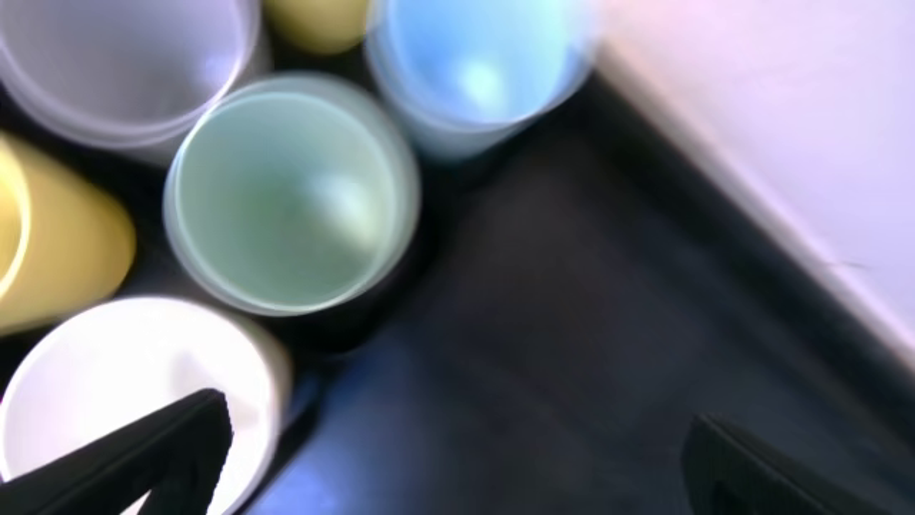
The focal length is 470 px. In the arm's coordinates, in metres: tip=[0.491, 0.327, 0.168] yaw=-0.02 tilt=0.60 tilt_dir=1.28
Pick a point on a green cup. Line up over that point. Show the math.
Green cup: at (288, 149)
Spot straight below the gripper: (409, 352)
Error right in the image ≈ -0.051 m
Error up in the image ≈ 0.079 m
Image right, in the arm's axes = (cos(yaw), sin(yaw)) = (cos(-0.02), sin(-0.02)) = (1.000, -0.020)
Image up, in the arm's axes = (-sin(yaw), cos(yaw)) = (0.020, 1.000)
Move = error right × image right + error up × image up = -0.051 × (1.000, -0.020) + 0.079 × (0.020, 1.000) = (-0.049, 0.080) m
Target = tip + move = (0.491, 0.327) + (-0.049, 0.080) = (0.442, 0.407) m
Length of the move = √((-0.049)² + 0.080²) = 0.094 m
Lined up to begin with (within 0.02 m)? 0.094 ≥ 0.02, so no
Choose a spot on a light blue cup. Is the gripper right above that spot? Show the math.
Light blue cup: at (478, 62)
Spot straight below the gripper: (409, 352)
Error right in the image ≈ 0.016 m
Error up in the image ≈ 0.111 m
Image right, in the arm's axes = (cos(yaw), sin(yaw)) = (cos(-0.02), sin(-0.02)) = (1.000, -0.020)
Image up, in the arm's axes = (-sin(yaw), cos(yaw)) = (0.020, 1.000)
Move = error right × image right + error up × image up = 0.016 × (1.000, -0.020) + 0.111 × (0.020, 1.000) = (0.018, 0.111) m
Target = tip + move = (0.491, 0.327) + (0.018, 0.111) = (0.509, 0.438) m
Length of the move = √(0.018² + 0.111²) = 0.112 m
Lined up (within 0.02 m)? 0.112 ≥ 0.02, so no
